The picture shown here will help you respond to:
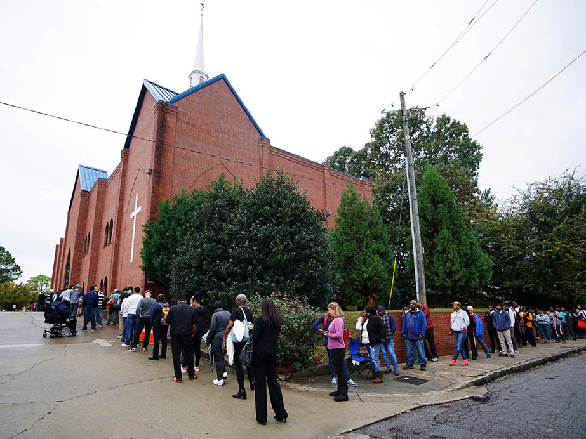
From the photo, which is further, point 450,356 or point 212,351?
point 450,356

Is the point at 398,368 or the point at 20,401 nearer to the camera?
the point at 20,401

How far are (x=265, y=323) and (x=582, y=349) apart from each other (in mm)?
15803

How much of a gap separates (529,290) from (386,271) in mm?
10528

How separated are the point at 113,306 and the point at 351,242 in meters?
10.5

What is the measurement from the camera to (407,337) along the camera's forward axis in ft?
31.5

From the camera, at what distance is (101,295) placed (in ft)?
52.0

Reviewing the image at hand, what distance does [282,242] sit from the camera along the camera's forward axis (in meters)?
11.3

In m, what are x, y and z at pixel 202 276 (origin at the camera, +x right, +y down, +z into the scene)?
(-2.86, 1.80, 11.58)

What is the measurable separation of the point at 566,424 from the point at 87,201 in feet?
123

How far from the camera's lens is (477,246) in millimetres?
16155

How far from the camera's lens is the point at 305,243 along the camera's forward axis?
11559mm

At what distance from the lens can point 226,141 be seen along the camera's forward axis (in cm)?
2215

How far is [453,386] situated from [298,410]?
387 centimetres

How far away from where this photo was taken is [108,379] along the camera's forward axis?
23.7ft

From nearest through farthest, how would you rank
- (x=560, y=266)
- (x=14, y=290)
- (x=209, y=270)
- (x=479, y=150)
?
(x=209, y=270)
(x=560, y=266)
(x=479, y=150)
(x=14, y=290)

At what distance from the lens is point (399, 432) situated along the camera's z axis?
16.7 feet

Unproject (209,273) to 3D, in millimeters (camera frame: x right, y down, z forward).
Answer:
(-2650, 1696, 11534)

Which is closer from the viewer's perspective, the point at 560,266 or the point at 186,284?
the point at 186,284

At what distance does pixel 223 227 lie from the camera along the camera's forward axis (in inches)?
471

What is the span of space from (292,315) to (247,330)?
1862 millimetres

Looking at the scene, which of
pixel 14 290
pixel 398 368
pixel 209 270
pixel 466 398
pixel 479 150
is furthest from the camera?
pixel 14 290

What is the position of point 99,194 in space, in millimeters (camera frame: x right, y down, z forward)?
(-16111, -2098, 30533)
